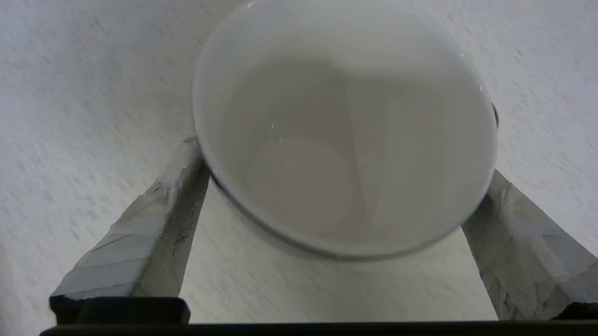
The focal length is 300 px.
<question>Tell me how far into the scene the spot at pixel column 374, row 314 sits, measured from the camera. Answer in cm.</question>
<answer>14.8 cm</answer>
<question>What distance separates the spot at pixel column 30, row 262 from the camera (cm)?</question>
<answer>13.5 cm</answer>
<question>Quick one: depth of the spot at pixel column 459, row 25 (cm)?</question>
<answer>23.0 cm</answer>
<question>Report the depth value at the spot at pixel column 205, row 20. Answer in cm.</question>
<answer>18.9 cm</answer>
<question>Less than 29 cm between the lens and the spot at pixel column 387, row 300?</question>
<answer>yes</answer>
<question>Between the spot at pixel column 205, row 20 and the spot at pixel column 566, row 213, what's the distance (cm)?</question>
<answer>26.2 cm</answer>
